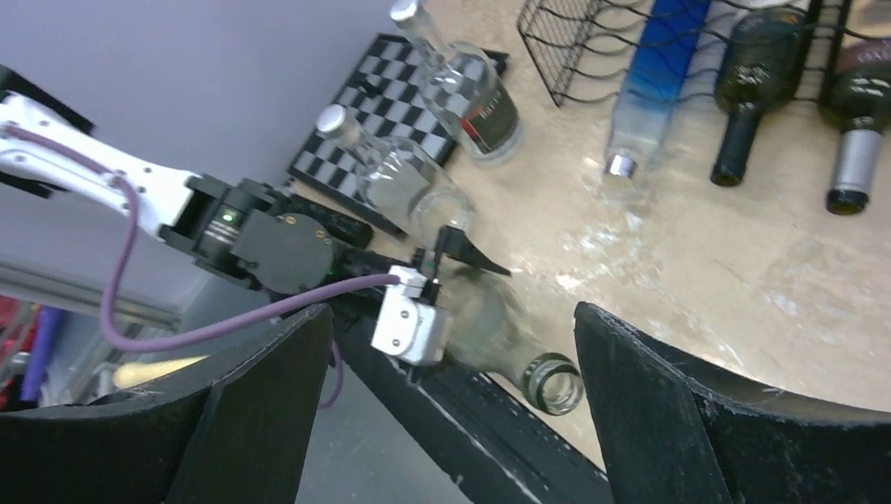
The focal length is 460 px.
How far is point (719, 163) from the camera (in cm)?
43.6
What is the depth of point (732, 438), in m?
0.07
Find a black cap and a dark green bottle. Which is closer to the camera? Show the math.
Black cap: at (846, 202), depth ≈ 37.3 cm
Dark green bottle: at (762, 65), depth ≈ 43.1 cm
Comparison: 37.3 < 43.1
Closer to the camera: black cap
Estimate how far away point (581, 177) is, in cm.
56.5
